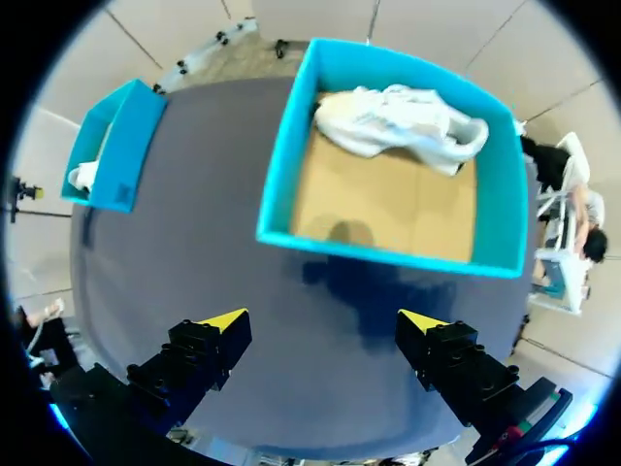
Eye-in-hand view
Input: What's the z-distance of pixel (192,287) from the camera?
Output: 32.9 cm
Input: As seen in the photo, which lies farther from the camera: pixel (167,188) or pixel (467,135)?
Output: pixel (167,188)
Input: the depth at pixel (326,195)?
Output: 32.9 cm
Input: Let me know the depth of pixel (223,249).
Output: 33.0 cm
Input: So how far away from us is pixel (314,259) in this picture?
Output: 33.3 cm
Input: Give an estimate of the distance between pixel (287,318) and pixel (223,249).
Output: 16.5 cm
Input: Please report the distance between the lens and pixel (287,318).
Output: 33.2 cm
